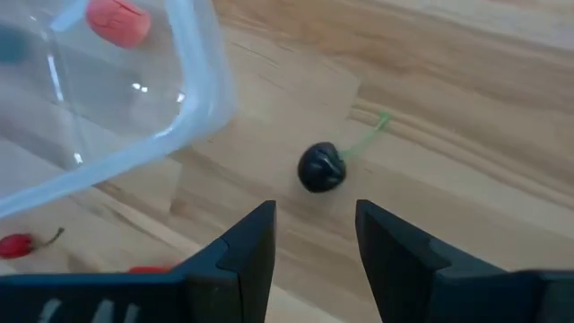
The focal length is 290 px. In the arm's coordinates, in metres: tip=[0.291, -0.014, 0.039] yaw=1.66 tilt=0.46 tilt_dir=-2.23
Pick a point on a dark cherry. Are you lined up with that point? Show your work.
Dark cherry: at (322, 168)
Where the gripper would land: (342, 192)
Error right in the picture: about -0.008 m
Error up in the picture: about 0.014 m
Picture right, in the arm's axes = (cos(yaw), sin(yaw)) = (cos(1.66), sin(1.66)) = (-0.089, 0.996)
Picture up, in the arm's axes = (-sin(yaw), cos(yaw)) = (-0.996, -0.089)
Move = error right * picture right + error up * picture up = -0.008 * (-0.089, 0.996) + 0.014 * (-0.996, -0.089) = (-0.013, -0.009) m
Goal = tip + move = (0.291, -0.014) + (-0.013, -0.009) = (0.278, -0.023) m
Distance to move = sqrt((-0.013)^2 + (-0.009)^2) = 0.016 m
Lined up (within 0.02 m)? 0.016 < 0.02, so yes
